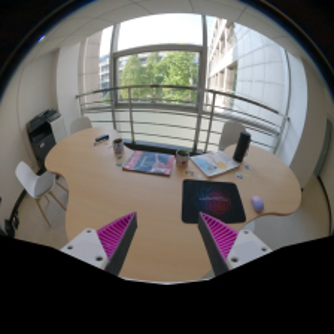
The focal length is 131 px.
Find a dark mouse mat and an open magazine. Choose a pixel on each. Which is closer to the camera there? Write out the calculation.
Dark mouse mat: pixel (212, 198), depth ≈ 57.3 cm
Open magazine: pixel (146, 163), depth ≈ 77.6 cm
Comparison: 57.3 < 77.6
Answer: dark mouse mat
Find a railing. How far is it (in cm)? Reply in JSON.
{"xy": [164, 102], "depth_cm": 186.8}
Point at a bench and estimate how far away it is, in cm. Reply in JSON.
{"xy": [105, 187], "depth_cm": 61.1}
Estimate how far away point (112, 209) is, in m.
0.511
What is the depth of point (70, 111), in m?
1.901
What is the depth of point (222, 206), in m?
0.537
